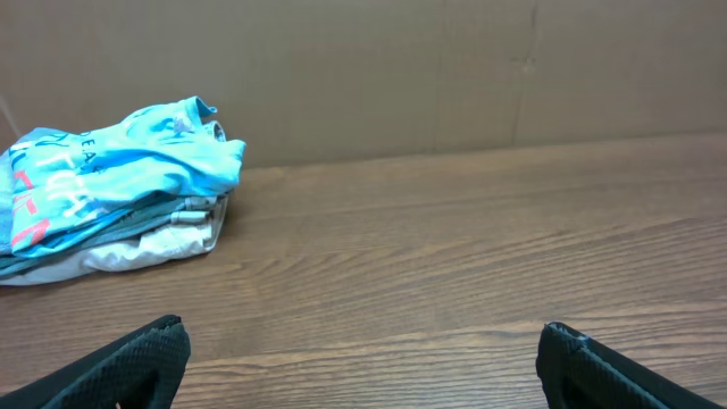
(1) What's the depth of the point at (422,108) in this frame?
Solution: That's 60.8 centimetres.
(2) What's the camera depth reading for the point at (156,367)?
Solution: The point at (156,367) sits about 8.2 centimetres away.
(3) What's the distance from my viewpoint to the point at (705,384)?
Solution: The point at (705,384) sits about 25.8 centimetres away.
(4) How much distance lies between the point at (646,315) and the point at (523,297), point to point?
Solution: That's roughly 10.0 centimetres.
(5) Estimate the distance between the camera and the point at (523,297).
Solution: It's about 33.8 centimetres away.
